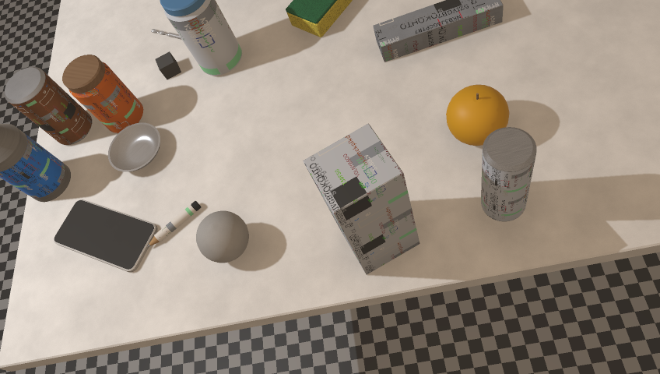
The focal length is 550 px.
Prompt: As seen in the photo, which lies farther from the camera: point (352, 150) or the marker near (175, 223)?
a) the marker near (175, 223)
b) point (352, 150)
Response: a) the marker near (175, 223)

Prompt: Guess how far point (498, 192) is from the lens.
a) 60 centimeters
b) 107 centimeters
Response: a) 60 centimeters

Prompt: Tell me how far into the scene the phone near (106, 234) sits, measured from the camera.
a) 158 centimeters
b) 78 centimeters
Response: b) 78 centimeters

Prompt: What's the camera's distance to the jar near (102, 93)?
a) 55 centimeters
b) 38 centimeters
c) 79 centimeters
d) 26 centimeters
Response: c) 79 centimeters

